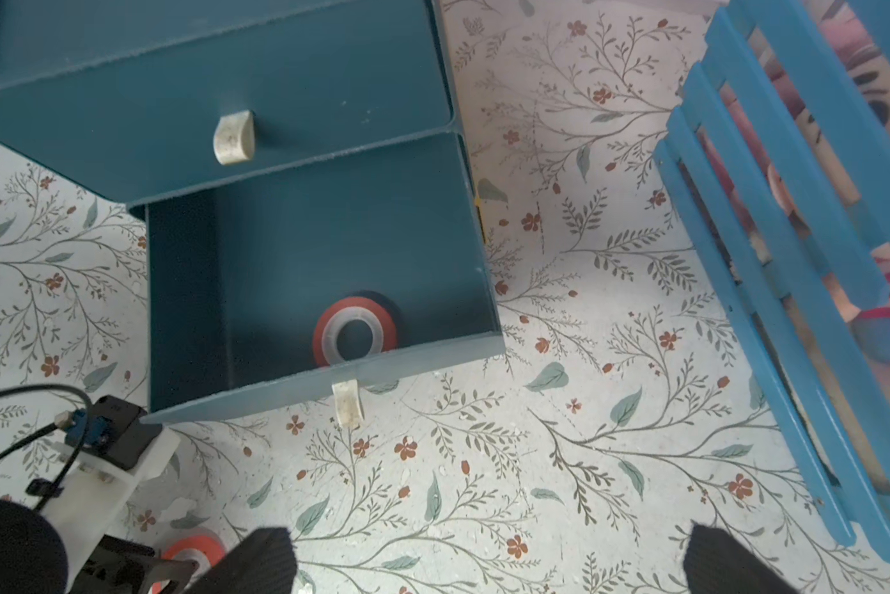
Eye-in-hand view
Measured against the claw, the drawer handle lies left.
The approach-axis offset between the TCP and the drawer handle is 5.3 inches.
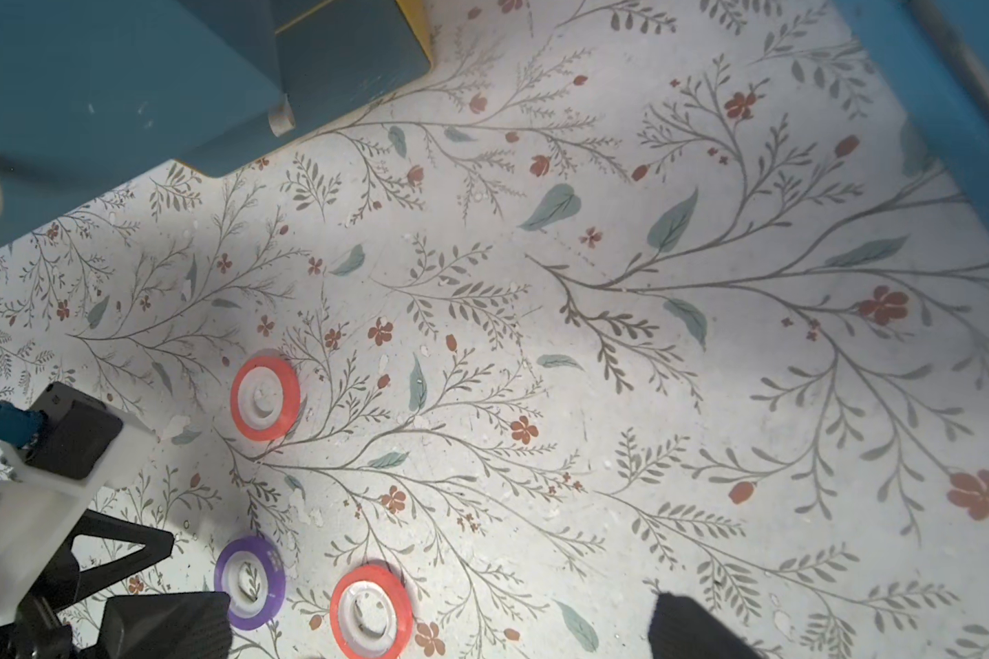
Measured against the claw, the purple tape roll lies left.
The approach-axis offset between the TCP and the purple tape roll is 6.3 inches.
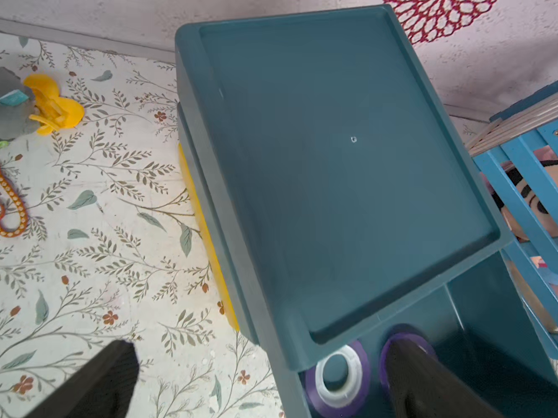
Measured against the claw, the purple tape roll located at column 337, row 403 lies right.
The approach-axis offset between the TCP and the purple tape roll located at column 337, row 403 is 2.4 inches.
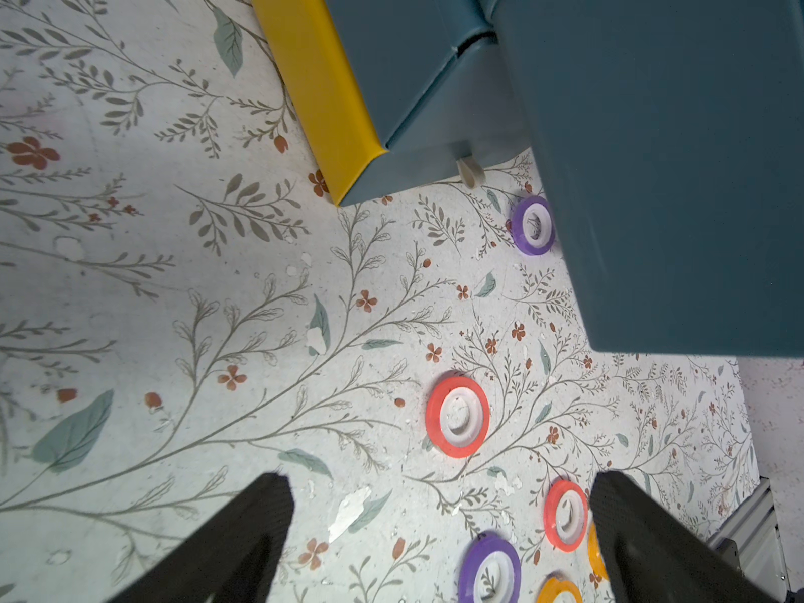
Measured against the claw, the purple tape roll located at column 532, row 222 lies right.
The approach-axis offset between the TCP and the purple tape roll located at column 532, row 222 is 10.4 inches.
